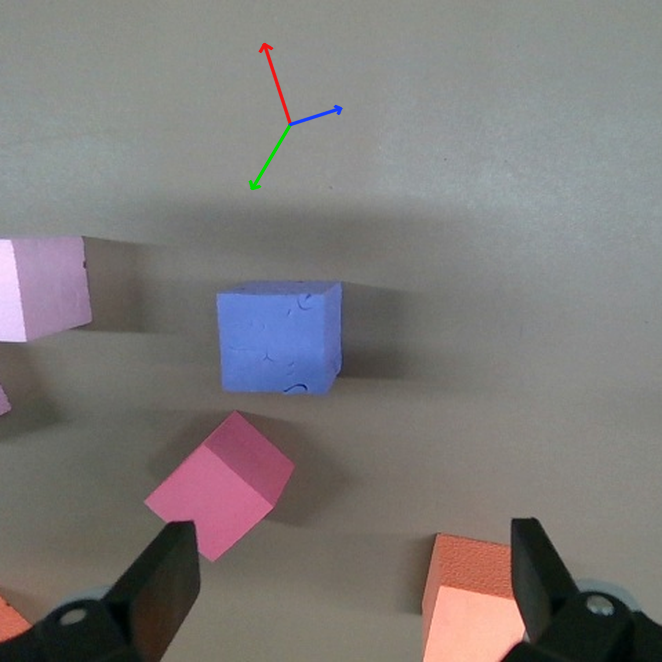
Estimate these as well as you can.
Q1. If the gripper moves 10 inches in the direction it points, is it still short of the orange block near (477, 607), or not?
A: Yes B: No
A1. B

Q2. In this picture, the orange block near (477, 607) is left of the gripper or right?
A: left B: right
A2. B

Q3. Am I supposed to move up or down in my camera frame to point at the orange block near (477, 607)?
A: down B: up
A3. A

